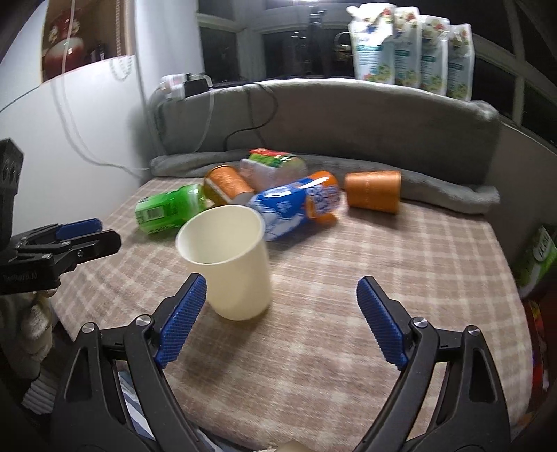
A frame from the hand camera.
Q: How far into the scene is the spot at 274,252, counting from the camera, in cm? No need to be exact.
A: Roughly 28 centimetres from the viewpoint.
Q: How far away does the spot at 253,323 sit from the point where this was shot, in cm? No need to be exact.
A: The spot at 253,323 sits about 20 centimetres away.
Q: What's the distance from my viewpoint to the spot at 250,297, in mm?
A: That's 181 millimetres.
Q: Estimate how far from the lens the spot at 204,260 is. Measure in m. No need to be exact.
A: It's about 0.19 metres away.
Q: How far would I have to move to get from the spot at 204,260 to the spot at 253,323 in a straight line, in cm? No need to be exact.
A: About 8 centimetres.
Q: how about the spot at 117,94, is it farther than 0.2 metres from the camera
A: Yes
